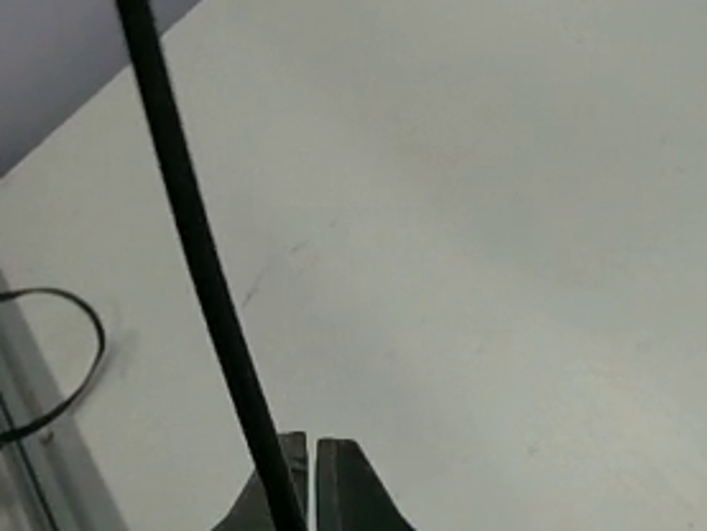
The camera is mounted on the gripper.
Q: How far is the spot at x=450, y=527 from me, looking through this camera? In centimetres, please. Tell me briefly.
A: Roughly 39.0 cm from the viewpoint.
Q: Okay, the spot at x=373, y=205 versus the spot at x=680, y=322: which one's closer to the camera? Answer in a sentence.
A: I'd say the spot at x=680, y=322.
Q: Depth estimate for the spot at x=478, y=312, please. In centimetres, please. Answer in a sentence.
A: It's about 44.2 cm away.
Q: Is the camera more than 30 cm away from the spot at x=544, y=276?
A: yes
Q: depth of the spot at x=682, y=425
In centimetres, please. Tell me briefly.
A: Approximately 37.1 cm.
Q: What distance separates the spot at x=682, y=220 from the camera? In centimetres, please. Tell me briefly.
A: Depth: 42.1 cm.
Q: How far do you reckon the spot at x=373, y=205 is from the spot at x=680, y=322? In centimetres, please. Tell me briefly.
A: Around 17.2 cm, point to point.
